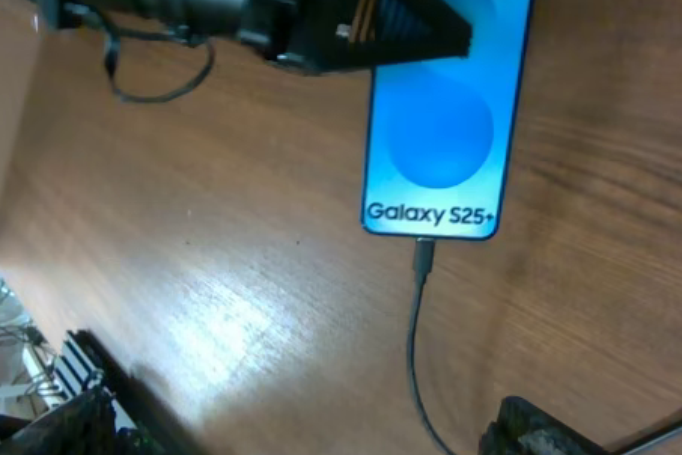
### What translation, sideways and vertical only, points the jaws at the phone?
6.6 cm right, 3.3 cm up

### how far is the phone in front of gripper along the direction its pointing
17.8 cm

